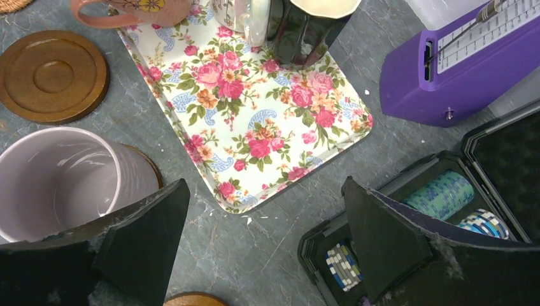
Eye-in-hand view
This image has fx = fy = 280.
- point (229, 122) to point (425, 254) dist (inches): 10.8
- 3D distance between point (422, 257) and point (50, 241) (inches): 3.8
- closest between point (513, 53) and point (422, 257): point (422, 257)
- point (337, 57) distance from viewpoint (inches): 14.6
- further back: point (137, 155) or point (50, 241): point (137, 155)
- spatial distance point (513, 53) to point (337, 57) (inches): 7.2
- point (425, 254) compared to point (229, 122), nearer: point (425, 254)
